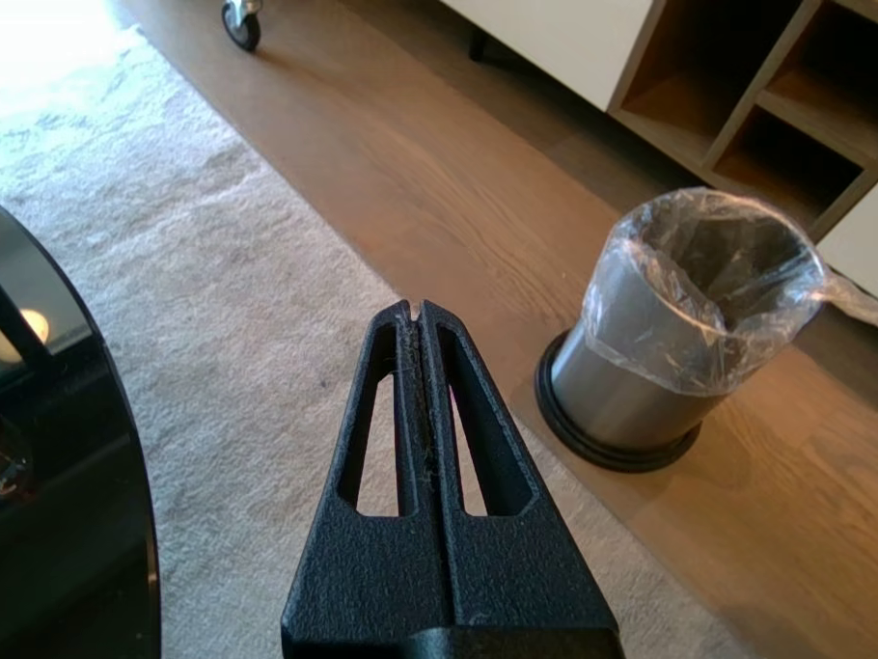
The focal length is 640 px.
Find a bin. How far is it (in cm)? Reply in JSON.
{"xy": [670, 338], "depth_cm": 59.8}
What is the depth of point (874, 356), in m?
0.946
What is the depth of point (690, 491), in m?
0.830
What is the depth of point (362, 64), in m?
1.302
